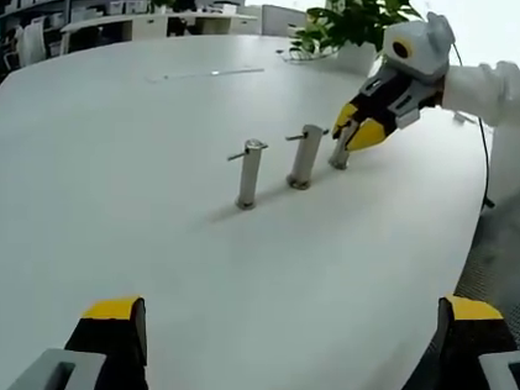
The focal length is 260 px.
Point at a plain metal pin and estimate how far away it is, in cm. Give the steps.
Position in the image: (337, 161)
Endpoints: (336, 168), (350, 120)
Size in the image = √((350 − 336)² + (168 − 120)²) = 50 px
Physical size ≈ 6.3 cm
Distance = focal length × physical size / size in the image = 260 × 6.3 / 50 = 32.8 cm
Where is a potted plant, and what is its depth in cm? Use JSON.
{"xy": [348, 27], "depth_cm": 76.5}
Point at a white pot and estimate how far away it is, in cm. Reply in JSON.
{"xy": [357, 59], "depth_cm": 82.2}
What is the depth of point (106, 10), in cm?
311.1
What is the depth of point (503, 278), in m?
0.198
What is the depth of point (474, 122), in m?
0.872
